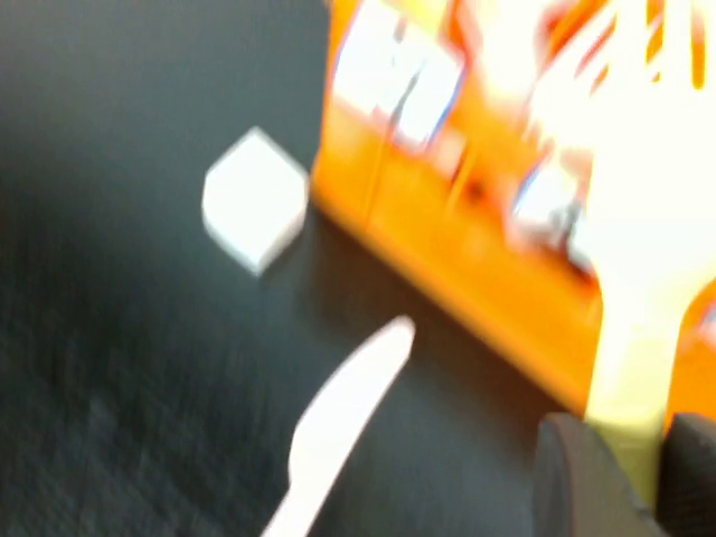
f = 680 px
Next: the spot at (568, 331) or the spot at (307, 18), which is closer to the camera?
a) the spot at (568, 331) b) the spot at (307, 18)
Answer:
a
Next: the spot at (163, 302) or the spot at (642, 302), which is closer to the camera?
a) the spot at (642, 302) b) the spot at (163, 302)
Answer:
a
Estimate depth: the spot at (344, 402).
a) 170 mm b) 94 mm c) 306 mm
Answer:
c
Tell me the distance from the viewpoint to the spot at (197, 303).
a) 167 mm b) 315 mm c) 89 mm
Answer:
b
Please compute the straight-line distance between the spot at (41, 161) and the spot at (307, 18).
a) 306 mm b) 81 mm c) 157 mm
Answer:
c
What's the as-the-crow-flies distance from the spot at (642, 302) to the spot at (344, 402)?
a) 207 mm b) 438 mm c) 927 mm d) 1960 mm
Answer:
a
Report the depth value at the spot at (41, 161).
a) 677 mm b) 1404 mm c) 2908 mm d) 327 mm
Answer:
d
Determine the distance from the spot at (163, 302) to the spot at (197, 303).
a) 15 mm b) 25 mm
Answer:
a
